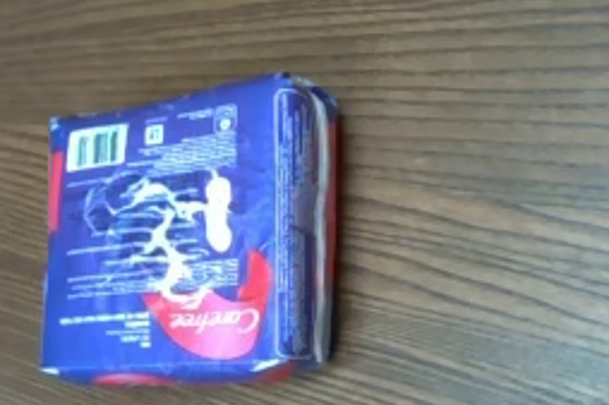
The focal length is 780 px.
What's the actual width across the blue packet?
a. 13 cm b. 5 cm c. 8 cm
a
How far would I have to move to get from the blue packet at column 188, row 293 to the small barcode at column 97, row 144 in a straight line?
a. 9 cm b. 4 cm c. 18 cm
a
Give me the range from the camera to the small barcode.
a. 22 cm b. 34 cm c. 14 cm
b
